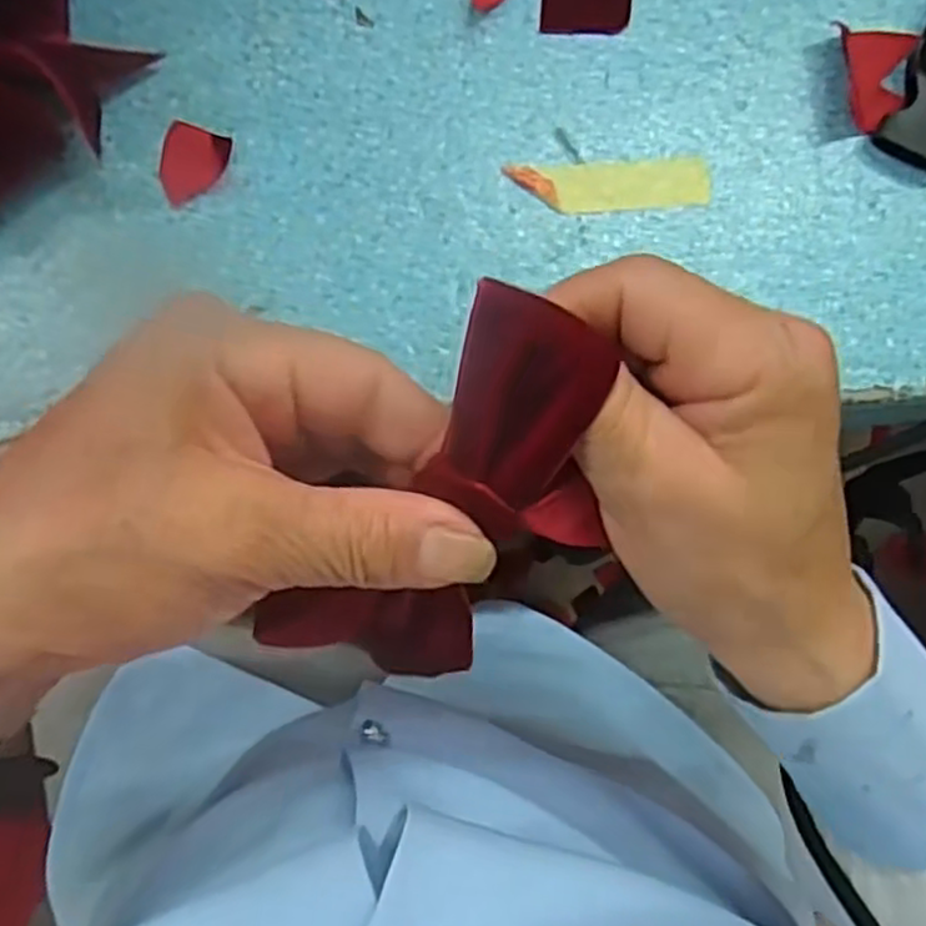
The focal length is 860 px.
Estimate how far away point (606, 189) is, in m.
0.300
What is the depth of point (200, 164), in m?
0.285
